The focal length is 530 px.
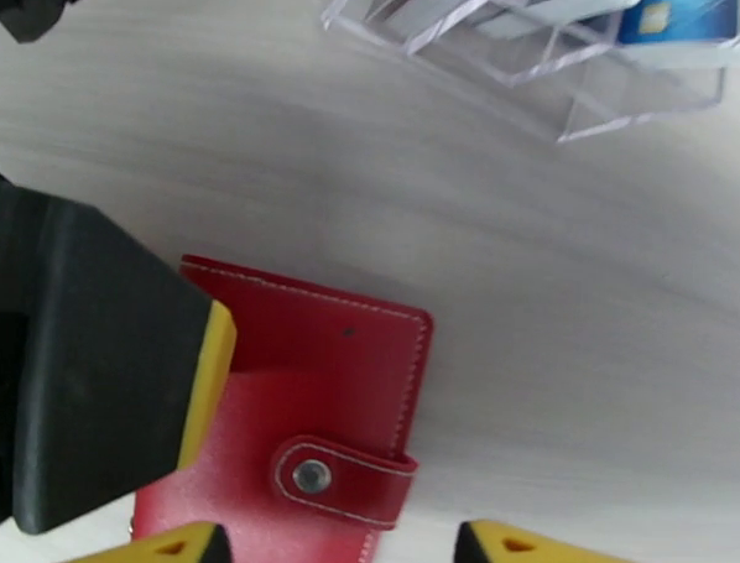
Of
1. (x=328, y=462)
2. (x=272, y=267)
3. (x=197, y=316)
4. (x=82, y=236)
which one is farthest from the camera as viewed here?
(x=272, y=267)

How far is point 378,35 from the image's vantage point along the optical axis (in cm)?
16.6

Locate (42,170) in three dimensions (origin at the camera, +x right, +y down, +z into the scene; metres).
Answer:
(-0.119, -0.041, 0.159)

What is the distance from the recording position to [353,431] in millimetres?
141

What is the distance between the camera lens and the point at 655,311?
0.534 feet

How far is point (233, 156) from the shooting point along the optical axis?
161mm

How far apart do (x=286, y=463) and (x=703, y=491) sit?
0.527 ft

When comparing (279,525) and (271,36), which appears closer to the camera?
(279,525)

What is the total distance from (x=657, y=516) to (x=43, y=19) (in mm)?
241

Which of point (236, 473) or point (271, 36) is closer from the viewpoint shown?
point (236, 473)

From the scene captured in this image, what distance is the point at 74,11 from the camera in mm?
164

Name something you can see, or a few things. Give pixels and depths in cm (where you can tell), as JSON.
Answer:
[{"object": "red wallet", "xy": [337, 359], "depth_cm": 14.2}, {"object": "clear card rack", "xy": [634, 100]}]

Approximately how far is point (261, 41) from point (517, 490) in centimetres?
17.5

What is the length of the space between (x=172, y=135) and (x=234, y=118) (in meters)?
0.022

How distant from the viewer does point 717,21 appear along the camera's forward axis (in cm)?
9.0

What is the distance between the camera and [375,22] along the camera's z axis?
0.546 ft

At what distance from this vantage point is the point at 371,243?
0.161 metres

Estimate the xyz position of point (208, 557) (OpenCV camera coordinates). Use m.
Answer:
(-0.027, 0.046, 0.075)
